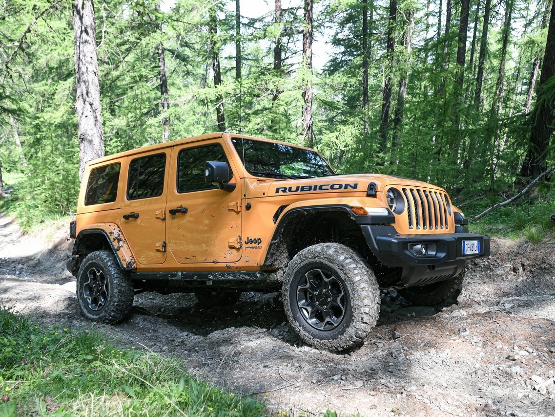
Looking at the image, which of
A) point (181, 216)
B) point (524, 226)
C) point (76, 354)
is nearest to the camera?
point (76, 354)

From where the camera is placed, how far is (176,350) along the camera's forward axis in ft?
14.3

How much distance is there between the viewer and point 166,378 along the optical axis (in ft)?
9.93

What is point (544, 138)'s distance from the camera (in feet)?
24.8

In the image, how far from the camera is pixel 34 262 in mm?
11067

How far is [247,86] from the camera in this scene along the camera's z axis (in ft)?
37.2

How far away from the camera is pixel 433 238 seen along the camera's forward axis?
367 cm

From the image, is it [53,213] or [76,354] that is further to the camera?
[53,213]

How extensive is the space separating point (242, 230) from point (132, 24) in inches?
339

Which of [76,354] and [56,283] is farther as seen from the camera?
[56,283]

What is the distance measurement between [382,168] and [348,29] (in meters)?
16.4

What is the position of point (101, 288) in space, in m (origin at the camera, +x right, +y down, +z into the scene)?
(-2.29, 1.04, 5.48)

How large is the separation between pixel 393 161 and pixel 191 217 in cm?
490

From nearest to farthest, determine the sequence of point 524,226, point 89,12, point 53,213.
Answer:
point 524,226
point 89,12
point 53,213

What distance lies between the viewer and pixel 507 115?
8.36 m

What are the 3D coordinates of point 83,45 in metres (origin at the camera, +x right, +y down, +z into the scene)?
(-4.05, -3.40, 8.79)

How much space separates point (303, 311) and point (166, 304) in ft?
12.4

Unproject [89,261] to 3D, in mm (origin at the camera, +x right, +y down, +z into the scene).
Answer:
(-2488, 705, 5578)

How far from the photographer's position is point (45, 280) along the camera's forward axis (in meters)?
9.18

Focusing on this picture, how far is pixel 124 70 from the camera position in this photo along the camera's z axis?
568 inches

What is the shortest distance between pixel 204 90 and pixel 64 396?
1010 cm

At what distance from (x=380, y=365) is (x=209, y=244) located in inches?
82.5

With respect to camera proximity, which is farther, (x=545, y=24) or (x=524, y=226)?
(x=545, y=24)
